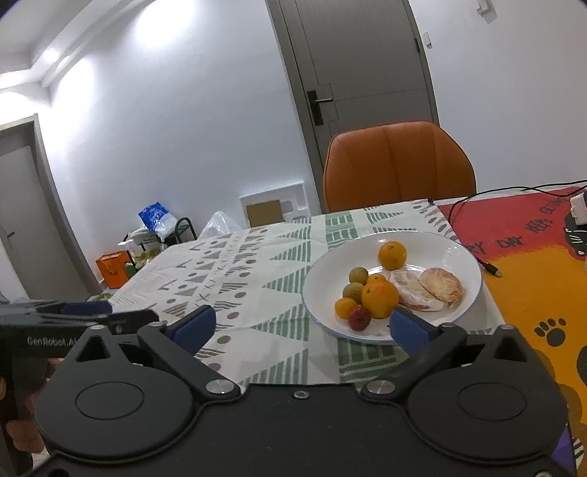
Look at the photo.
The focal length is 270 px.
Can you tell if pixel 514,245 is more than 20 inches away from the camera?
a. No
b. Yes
a
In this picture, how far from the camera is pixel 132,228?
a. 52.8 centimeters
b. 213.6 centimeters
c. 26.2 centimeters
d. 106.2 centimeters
b
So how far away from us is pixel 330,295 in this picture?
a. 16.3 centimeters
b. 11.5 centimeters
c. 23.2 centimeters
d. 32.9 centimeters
d
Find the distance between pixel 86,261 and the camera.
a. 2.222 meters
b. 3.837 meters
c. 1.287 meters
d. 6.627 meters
a
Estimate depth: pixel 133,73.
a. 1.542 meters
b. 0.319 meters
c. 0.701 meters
a
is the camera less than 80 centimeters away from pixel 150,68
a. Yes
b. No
b
